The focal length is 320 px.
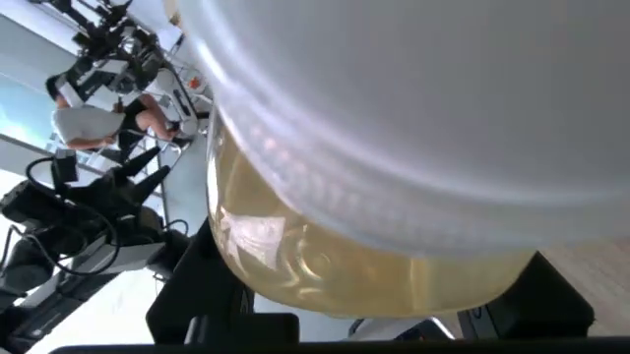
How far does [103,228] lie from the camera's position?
53.4 centimetres

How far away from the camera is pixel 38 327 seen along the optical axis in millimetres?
565

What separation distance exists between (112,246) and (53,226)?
89 millimetres

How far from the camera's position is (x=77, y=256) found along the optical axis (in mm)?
529

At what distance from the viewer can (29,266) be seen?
0.510m

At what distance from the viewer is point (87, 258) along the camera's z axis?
0.532 metres

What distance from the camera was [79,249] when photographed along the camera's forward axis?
1.730ft

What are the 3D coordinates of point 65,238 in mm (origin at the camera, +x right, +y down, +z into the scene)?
(-403, 106, 515)

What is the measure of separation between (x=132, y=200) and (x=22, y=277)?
0.201m

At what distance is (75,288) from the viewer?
549 millimetres

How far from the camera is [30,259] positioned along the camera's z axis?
508 millimetres

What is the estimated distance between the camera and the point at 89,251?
531 millimetres

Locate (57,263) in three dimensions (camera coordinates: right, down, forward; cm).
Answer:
(-42.0, 14.7, 51.9)

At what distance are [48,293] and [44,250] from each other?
0.099m

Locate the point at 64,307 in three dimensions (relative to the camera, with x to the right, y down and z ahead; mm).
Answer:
(-440, 236, 559)

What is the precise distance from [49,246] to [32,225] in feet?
0.139
